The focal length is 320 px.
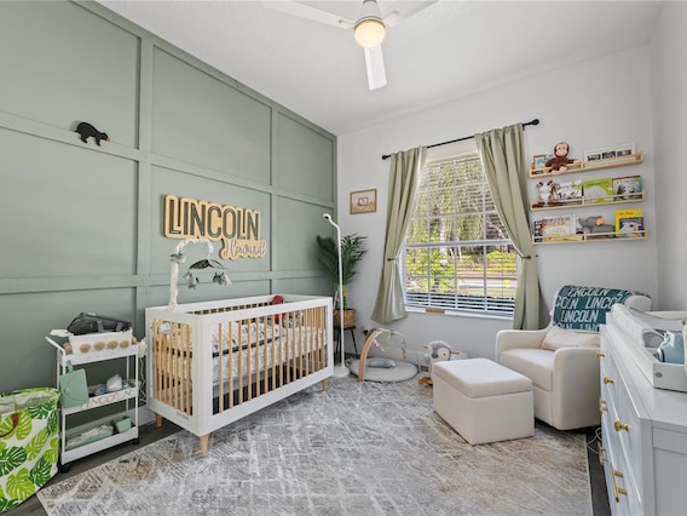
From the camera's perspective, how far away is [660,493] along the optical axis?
2.31 ft

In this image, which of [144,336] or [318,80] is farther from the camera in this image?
[318,80]

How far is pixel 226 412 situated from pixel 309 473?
632 millimetres

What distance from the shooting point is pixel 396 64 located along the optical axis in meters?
2.77

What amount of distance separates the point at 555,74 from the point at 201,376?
12.2 feet

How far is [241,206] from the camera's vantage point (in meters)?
3.06

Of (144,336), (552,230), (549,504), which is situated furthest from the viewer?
(552,230)

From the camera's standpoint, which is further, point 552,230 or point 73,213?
point 552,230

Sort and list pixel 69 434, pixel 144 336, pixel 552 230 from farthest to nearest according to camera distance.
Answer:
pixel 552 230 → pixel 144 336 → pixel 69 434

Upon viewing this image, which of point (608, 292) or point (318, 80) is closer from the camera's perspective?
point (608, 292)

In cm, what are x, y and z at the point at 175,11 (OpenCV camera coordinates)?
(-114, -167, 219)

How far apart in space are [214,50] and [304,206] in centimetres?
171

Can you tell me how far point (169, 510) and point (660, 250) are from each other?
3.51m

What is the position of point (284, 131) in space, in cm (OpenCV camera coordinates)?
(-65, -140, 356)

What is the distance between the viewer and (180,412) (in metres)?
1.98

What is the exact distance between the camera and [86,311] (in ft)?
6.74

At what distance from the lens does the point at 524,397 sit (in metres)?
2.01

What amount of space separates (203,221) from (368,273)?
202 cm

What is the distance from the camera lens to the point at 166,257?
2.48 metres

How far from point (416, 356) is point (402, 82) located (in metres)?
2.82

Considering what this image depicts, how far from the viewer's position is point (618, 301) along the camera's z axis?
7.66 feet

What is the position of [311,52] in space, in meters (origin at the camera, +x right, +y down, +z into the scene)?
(-0.26, -1.65, 2.59)

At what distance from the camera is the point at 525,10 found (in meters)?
2.17
